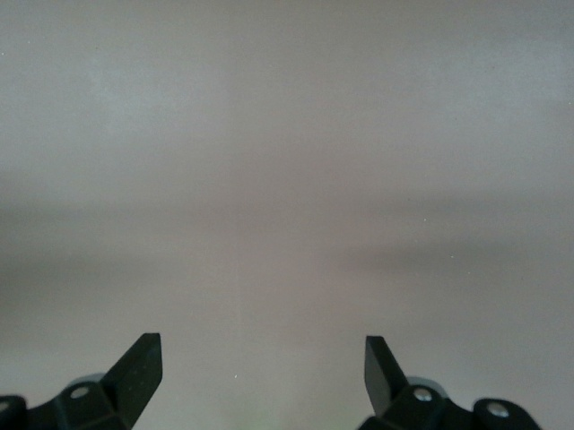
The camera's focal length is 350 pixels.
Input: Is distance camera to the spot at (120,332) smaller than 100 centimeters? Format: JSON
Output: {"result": true}
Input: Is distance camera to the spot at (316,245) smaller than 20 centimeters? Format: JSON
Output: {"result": false}
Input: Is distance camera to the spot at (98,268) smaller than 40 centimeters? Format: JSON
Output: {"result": false}
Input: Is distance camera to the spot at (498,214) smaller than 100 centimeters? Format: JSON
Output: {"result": true}
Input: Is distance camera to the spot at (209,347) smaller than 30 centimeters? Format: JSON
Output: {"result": false}
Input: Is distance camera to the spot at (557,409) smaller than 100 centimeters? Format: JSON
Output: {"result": true}
